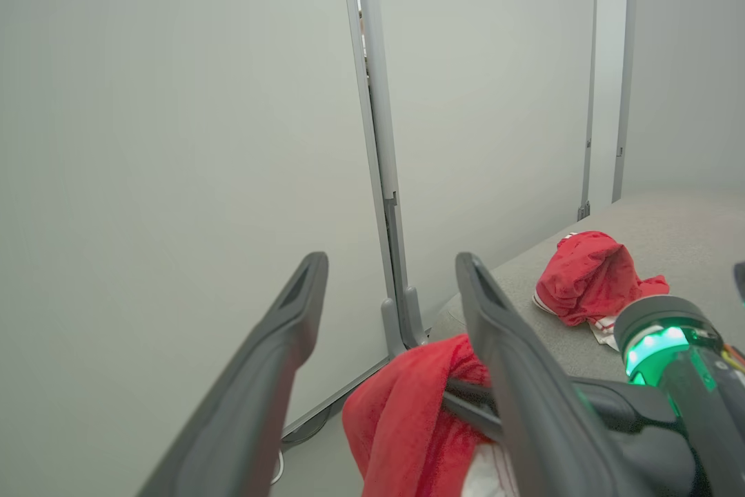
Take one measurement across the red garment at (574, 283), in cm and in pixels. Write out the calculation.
Physical size ≈ 13.0 cm
Opposite edges: (539, 298), (632, 259)
Size in the image = √((632 − 539)² + (298 − 259)²) = 101 px
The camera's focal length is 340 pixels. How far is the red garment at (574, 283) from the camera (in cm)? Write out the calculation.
Depth = focal length × physical size / size in the image = 340 × 13.0 / 101 = 43.8 cm
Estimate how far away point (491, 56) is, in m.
0.924
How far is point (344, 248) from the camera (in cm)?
74.0
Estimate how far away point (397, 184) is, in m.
0.802
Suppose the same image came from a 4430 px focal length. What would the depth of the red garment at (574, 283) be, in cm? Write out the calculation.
Depth = focal length × physical size / size in the image = 4430 × 13.0 / 101 = 570.2 cm
